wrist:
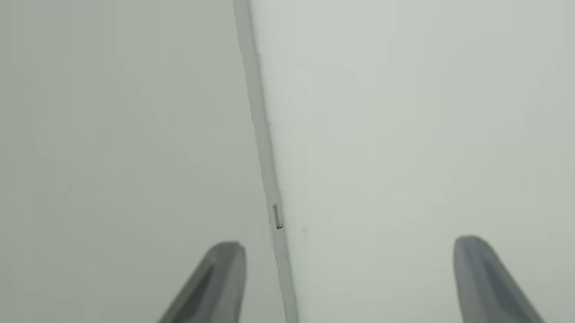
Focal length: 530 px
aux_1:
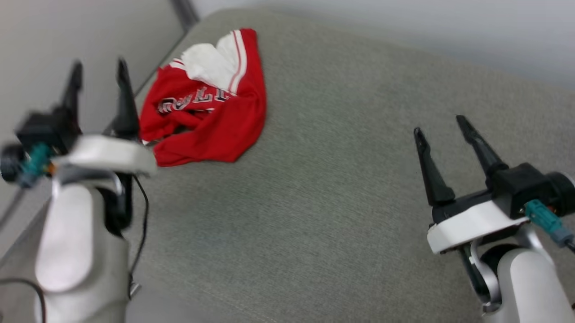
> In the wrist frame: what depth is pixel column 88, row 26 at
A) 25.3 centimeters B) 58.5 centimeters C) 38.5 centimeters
B
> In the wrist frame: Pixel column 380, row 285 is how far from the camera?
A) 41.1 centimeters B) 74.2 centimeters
B
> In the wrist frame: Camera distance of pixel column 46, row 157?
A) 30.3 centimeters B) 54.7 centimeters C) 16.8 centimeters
B
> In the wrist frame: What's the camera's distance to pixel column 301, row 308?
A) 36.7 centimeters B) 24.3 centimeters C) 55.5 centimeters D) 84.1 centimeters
D
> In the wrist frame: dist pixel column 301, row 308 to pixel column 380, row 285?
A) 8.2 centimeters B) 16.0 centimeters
B
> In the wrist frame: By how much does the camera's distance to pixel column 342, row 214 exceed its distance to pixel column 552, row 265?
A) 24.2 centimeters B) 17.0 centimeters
B
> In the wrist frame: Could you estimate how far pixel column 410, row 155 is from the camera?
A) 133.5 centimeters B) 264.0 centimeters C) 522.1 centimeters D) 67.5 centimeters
D
